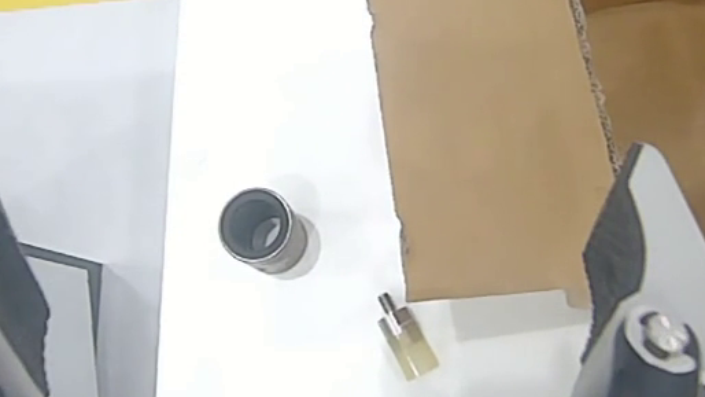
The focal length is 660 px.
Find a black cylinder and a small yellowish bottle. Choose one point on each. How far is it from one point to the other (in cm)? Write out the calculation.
Black cylinder: at (264, 231), depth ≈ 44.8 cm
Small yellowish bottle: at (409, 339), depth ≈ 46.6 cm
Gap in the image plane ≈ 13.0 cm
Depth gap = 46.6 − 44.8 = 1.8 cm
Total distance = √(gap in the image plane² + depth gap²) = √(13.0² + 1.8²) = 13.1 cm
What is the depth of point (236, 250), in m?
0.438
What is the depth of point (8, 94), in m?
1.271
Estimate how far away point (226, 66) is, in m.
0.564
